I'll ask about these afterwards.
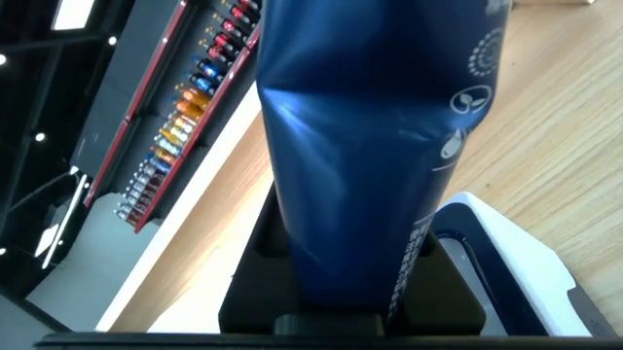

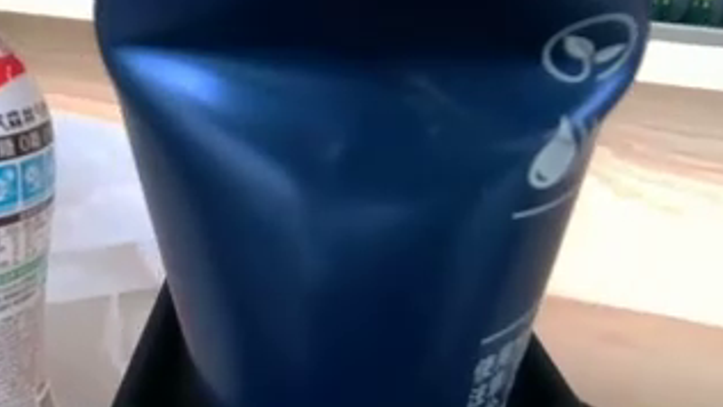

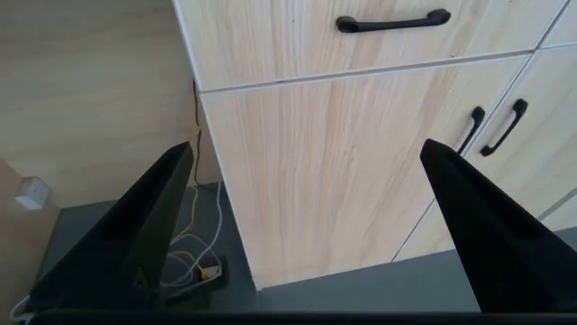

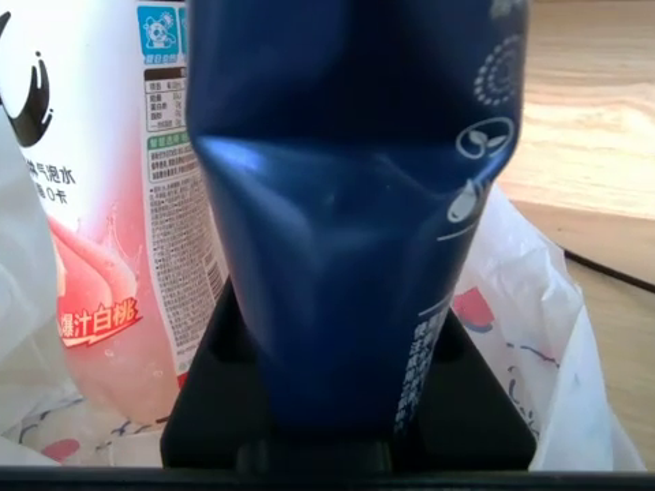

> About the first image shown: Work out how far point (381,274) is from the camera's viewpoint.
6.3 centimeters
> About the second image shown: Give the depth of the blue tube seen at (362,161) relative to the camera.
5.0 centimeters
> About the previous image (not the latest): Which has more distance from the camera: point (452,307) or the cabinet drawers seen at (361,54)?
point (452,307)
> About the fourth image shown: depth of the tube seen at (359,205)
4.9 centimeters
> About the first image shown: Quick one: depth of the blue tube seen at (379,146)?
4.9 centimeters
